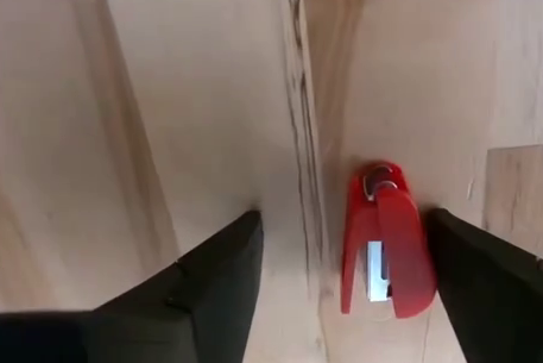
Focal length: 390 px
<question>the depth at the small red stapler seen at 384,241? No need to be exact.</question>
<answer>Looks like 0.08m.</answer>
